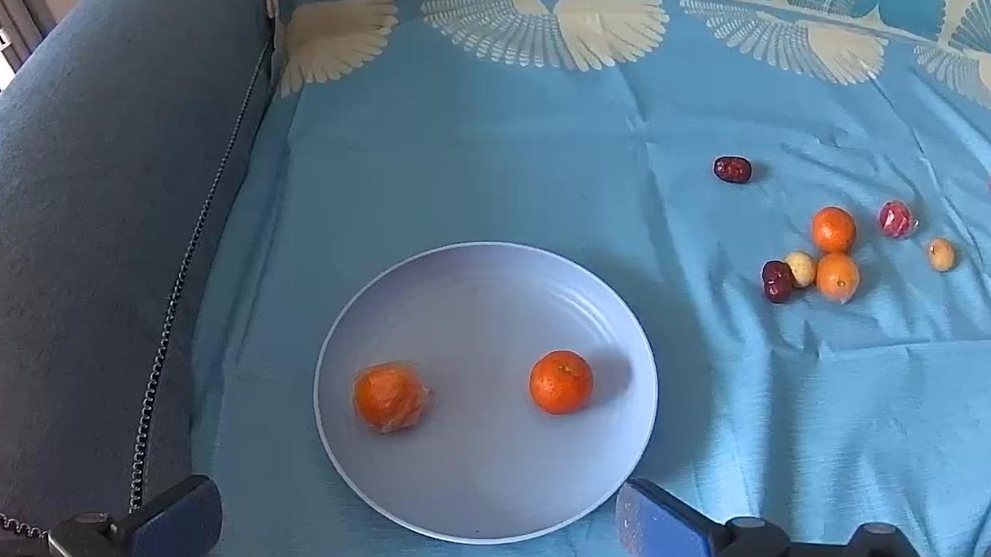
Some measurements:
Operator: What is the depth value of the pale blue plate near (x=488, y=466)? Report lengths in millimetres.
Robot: Maybe 331 mm.
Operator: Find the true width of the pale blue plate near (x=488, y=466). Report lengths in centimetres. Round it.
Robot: Something like 20 cm.
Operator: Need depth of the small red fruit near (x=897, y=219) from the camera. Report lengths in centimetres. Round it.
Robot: Its depth is about 37 cm.
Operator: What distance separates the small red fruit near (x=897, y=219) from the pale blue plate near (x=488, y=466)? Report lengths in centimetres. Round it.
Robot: Approximately 38 cm.
